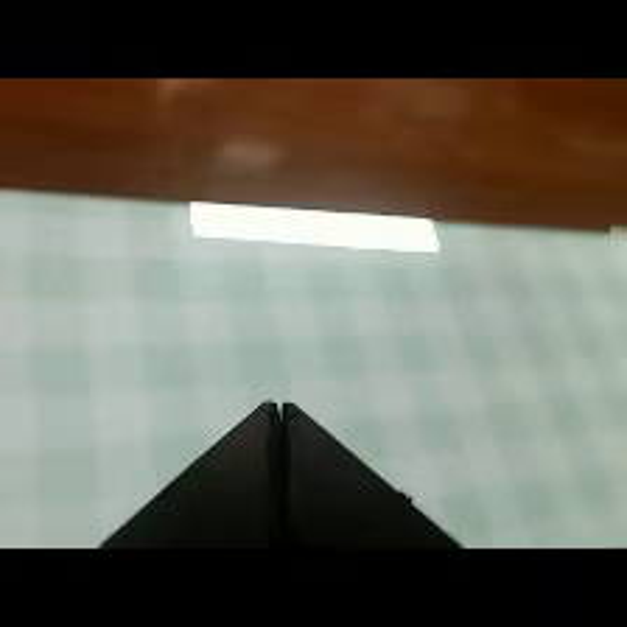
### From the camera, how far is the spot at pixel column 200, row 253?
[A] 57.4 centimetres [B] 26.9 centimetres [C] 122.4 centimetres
A

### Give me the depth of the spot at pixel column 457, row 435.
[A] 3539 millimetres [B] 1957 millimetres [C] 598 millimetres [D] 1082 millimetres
C

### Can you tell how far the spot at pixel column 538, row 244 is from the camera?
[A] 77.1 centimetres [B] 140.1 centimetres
A

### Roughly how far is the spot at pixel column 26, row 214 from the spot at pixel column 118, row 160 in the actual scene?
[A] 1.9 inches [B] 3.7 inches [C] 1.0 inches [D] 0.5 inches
B

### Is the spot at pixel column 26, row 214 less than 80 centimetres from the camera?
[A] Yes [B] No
A

